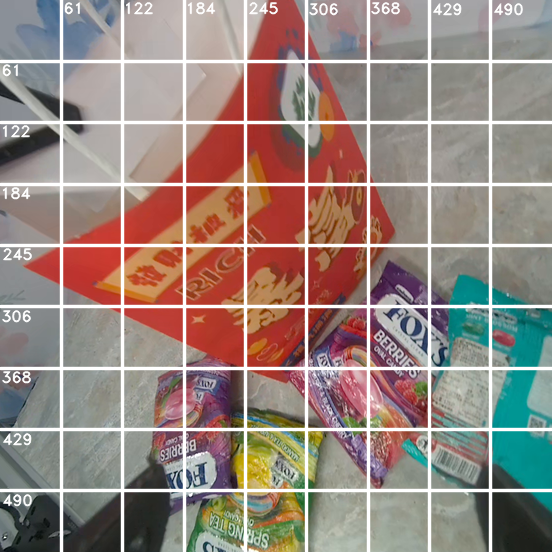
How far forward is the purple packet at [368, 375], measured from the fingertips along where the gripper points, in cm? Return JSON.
{"estimate_cm": 18.7}
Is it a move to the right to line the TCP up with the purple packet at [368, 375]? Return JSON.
{"estimate": true}
